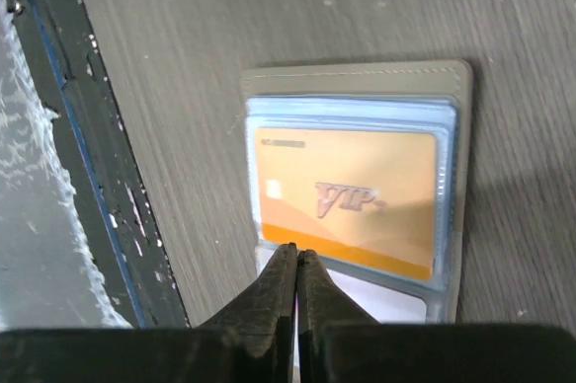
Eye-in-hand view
required lateral move for the orange card seen at (347, 201):
Right
forward gap from the gripper tips along the gripper's pointing direction to the orange card seen at (347, 201):
1.1 inches
the white card seen at (386, 305) fingertip range:
1.9 inches
